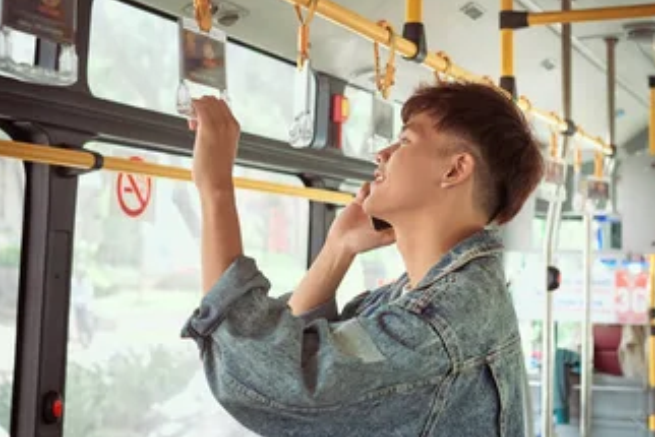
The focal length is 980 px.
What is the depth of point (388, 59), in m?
2.627
